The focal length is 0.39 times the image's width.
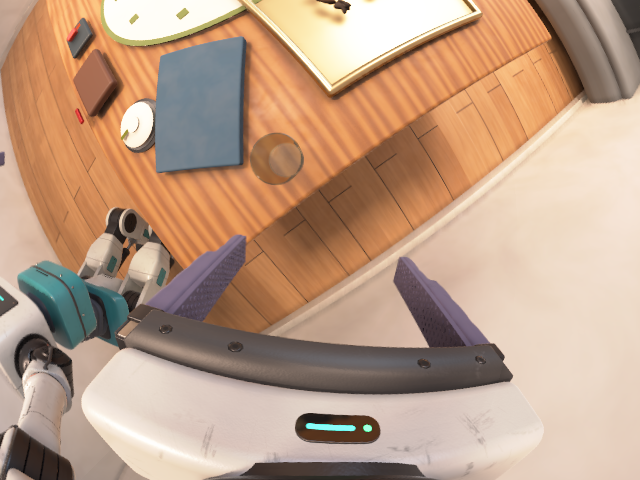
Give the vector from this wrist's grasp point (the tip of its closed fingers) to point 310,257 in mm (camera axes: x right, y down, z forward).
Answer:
(-51, 74, 1094)

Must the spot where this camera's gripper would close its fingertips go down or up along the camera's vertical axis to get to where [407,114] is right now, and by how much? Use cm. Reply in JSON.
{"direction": "up", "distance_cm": 25.4}

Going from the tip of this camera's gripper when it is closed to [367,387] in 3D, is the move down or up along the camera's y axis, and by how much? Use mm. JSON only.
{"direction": "down", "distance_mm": 23}

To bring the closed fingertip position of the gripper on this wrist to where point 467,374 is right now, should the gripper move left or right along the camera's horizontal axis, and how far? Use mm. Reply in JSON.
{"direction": "right", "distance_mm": 46}

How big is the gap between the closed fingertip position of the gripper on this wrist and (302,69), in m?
0.383

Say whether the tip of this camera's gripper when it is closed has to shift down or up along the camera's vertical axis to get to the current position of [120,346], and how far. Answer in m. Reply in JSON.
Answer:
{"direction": "down", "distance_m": 0.024}

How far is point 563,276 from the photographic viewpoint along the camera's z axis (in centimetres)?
45.8

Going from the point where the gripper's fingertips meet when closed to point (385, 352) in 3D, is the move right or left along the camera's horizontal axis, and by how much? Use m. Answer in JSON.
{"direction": "right", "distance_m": 0.019}

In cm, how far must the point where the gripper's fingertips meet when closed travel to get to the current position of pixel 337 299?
112.0

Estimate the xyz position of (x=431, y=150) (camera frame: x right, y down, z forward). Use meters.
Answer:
(0.564, -0.453, 1.132)

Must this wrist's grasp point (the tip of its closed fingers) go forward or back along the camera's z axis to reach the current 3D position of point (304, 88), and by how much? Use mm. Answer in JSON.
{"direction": "forward", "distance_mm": 197}

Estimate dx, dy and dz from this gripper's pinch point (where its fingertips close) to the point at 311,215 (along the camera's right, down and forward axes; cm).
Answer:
(-4.4, -13.7, 102.9)

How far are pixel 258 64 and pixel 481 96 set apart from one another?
1277 mm

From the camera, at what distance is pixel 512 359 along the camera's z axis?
42.5cm

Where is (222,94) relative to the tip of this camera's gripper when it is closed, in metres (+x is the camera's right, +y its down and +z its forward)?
(-0.179, -0.281, 0.173)

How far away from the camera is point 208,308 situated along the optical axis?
0.430ft

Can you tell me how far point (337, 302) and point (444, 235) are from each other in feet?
2.059

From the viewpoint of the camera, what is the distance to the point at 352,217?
123.9cm

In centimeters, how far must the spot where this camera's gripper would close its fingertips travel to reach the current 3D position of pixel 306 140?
30.2

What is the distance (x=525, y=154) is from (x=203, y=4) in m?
1.584
